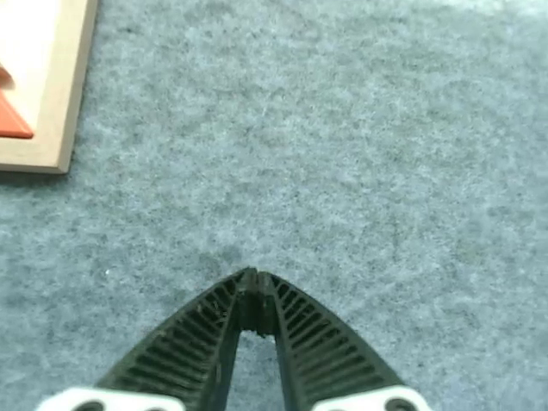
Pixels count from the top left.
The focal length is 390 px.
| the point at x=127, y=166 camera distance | 15 cm |
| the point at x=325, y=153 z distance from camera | 15 cm |
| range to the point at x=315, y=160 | 15 cm |
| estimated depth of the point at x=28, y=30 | 16 cm |
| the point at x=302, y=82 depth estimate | 16 cm |
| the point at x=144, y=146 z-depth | 15 cm |
